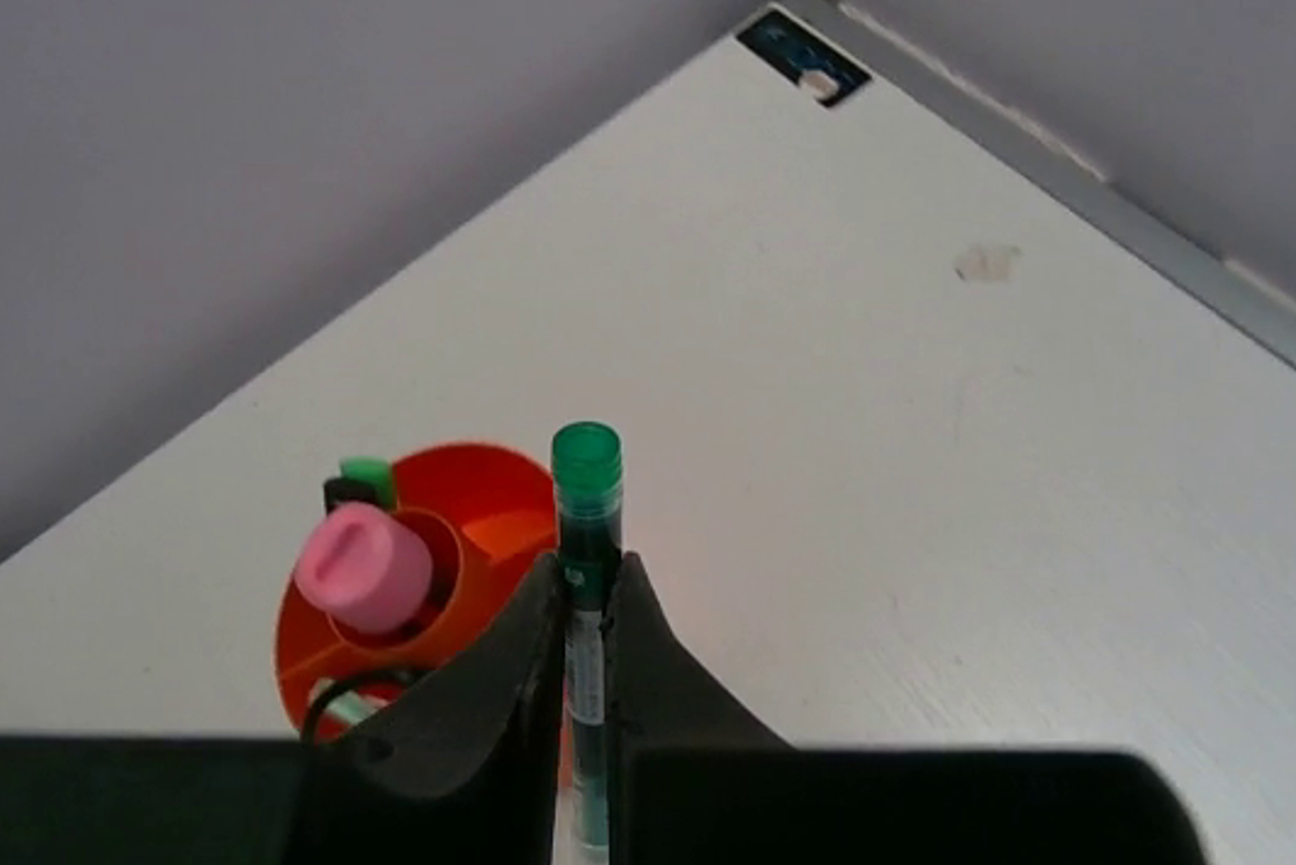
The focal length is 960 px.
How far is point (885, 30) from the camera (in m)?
0.614
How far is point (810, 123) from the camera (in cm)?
58.2
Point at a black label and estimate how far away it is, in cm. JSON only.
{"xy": [773, 35], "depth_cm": 63.2}
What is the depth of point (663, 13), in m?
0.656
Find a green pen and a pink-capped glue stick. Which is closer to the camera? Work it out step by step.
Green pen: at (585, 454), depth ≈ 12.5 cm
Pink-capped glue stick: at (364, 566), depth ≈ 34.5 cm
Comparison: 12.5 < 34.5
Closer to the camera: green pen
